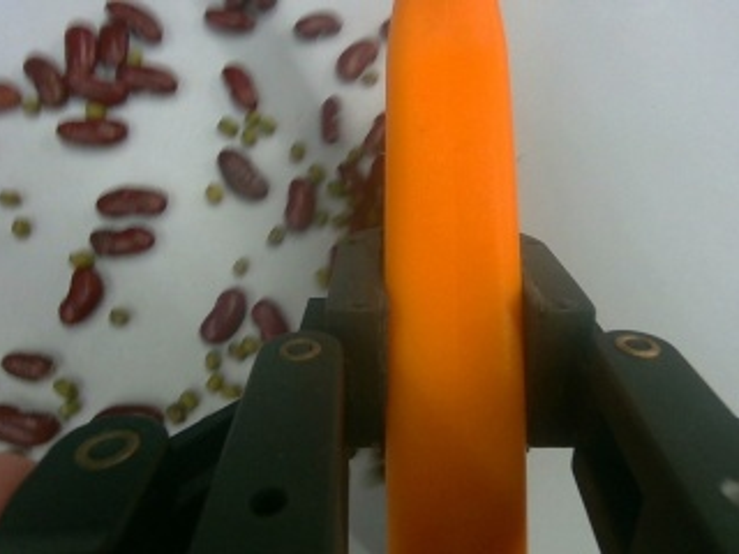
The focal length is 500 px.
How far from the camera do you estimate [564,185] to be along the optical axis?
16.6cm

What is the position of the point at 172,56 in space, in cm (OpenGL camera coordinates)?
(-5.8, 6.5, -15.1)

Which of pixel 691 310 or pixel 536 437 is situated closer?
pixel 536 437

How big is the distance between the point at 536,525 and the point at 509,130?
0.123 meters

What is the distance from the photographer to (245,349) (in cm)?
13.9

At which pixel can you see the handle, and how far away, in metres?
(451,278), 0.067 metres

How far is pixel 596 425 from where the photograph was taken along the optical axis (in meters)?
0.064

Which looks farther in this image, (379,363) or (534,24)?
(534,24)

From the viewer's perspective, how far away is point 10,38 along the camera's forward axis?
14.5 cm

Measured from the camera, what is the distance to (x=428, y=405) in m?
0.065

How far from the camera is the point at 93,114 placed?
0.470 ft

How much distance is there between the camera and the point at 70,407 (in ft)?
0.427

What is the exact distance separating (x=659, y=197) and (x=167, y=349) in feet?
0.551

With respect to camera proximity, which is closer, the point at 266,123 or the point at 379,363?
the point at 379,363

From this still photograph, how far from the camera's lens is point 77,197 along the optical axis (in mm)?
140

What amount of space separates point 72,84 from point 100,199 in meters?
0.034

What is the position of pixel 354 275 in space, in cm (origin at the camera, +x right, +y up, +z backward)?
(-0.2, 0.0, -7.5)

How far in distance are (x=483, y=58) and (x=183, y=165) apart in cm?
10.2
